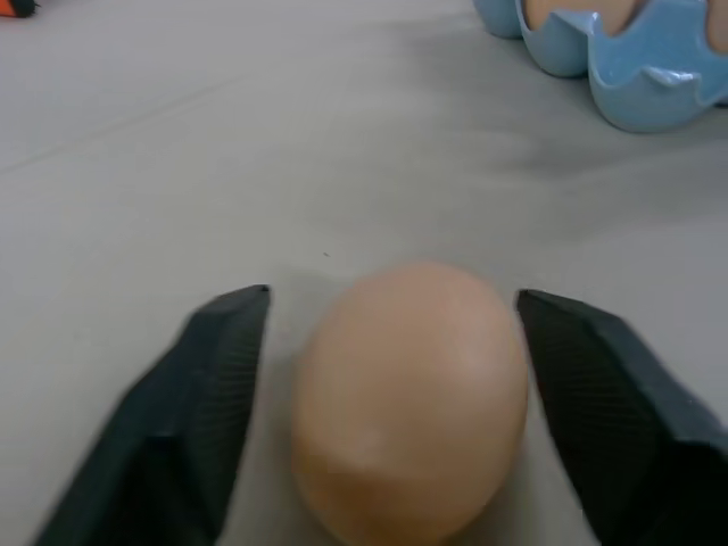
What's the range from the camera to the surface at (199, 96) in centimeters? A rough figure will do. Answer: I'd say 20 cm.
Could you work out the distance between the surface at (199, 96) and the egg located at (408, 399) in centimeters? A rough figure will do. Answer: ~18 cm
If you stretched a string from the surface at (510, 421) straight to the surface at (209, 312), how long would it be in centimeters? A rough figure will do. Answer: About 6 cm, straight-line.
How far is the surface at (304, 420) away from the surface at (604, 91) in centimeters? A rough figure will do. Answer: Somewhere around 15 cm.
